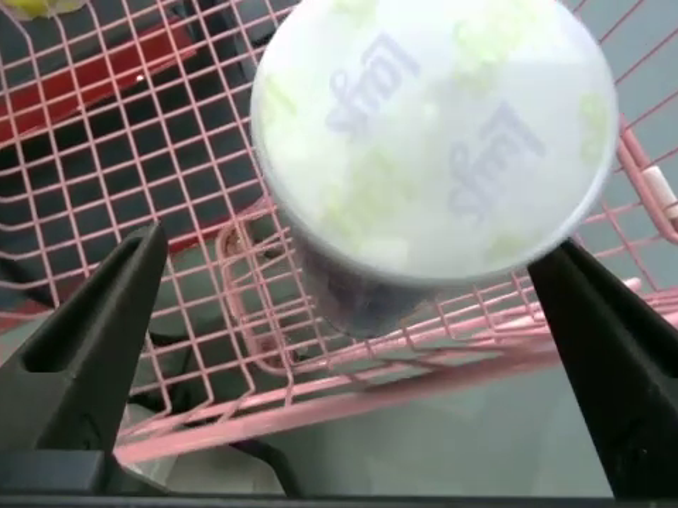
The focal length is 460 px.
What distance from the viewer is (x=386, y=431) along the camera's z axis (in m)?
0.826

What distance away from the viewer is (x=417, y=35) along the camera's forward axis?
0.297ft

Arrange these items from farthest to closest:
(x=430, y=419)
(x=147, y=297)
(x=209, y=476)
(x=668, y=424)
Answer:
(x=430, y=419), (x=209, y=476), (x=147, y=297), (x=668, y=424)

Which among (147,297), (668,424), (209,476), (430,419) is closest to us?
(668,424)

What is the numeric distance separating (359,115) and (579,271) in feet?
0.194

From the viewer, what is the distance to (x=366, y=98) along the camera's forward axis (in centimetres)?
8.8

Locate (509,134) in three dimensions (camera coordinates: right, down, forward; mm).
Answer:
(31, -22, 87)

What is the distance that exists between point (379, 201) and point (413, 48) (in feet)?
0.101

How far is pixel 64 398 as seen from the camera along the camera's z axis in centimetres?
7.1

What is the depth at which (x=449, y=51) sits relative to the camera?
9.0cm

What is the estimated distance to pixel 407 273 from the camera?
0.274ft

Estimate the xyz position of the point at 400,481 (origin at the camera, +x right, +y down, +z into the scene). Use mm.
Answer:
(105, 396, 816)

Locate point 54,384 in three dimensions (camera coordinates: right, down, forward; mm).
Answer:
(-46, 21, 72)

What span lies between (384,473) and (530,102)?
0.839 m

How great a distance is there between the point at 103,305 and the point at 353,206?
5.4 centimetres

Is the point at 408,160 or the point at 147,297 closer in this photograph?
the point at 408,160

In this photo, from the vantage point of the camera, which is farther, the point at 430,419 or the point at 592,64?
the point at 430,419

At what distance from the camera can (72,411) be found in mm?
73

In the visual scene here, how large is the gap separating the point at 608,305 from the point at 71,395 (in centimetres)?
10.0

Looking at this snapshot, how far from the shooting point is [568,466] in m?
0.812

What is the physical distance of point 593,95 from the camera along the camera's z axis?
0.293 ft

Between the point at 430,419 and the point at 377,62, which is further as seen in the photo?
the point at 430,419

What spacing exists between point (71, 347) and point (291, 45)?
0.072 meters
